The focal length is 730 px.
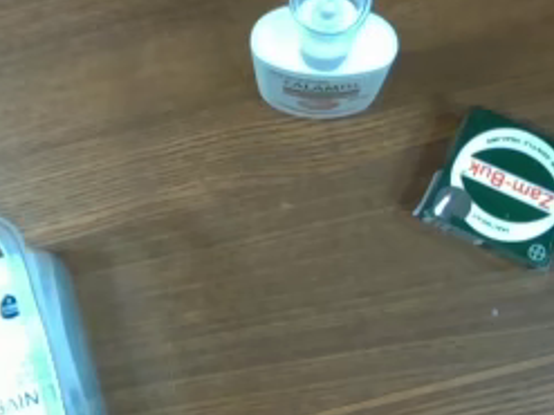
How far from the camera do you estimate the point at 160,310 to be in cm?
39.1

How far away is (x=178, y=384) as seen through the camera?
38.6 cm

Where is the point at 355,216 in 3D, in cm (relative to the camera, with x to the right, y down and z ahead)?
(4.1, 0.4, 39.4)

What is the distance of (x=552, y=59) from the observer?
0.401 m

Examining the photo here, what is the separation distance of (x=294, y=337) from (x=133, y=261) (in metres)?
0.095

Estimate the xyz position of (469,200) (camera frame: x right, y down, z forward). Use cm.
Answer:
(9.5, -0.4, 36.7)

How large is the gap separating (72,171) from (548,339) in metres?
0.267

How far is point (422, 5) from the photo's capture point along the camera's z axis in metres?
0.406

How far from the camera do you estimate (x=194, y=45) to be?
0.406 m

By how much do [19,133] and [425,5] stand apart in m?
0.240

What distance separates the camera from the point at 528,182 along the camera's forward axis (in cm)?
36.4

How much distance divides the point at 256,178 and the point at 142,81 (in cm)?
8.5

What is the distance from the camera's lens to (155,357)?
0.388 m

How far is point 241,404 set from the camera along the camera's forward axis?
385 millimetres

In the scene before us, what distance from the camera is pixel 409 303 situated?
0.388m

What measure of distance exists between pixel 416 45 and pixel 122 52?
165 mm

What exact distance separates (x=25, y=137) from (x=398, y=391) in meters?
0.244

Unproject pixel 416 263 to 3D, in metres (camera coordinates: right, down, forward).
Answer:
(0.072, 0.029, 0.391)
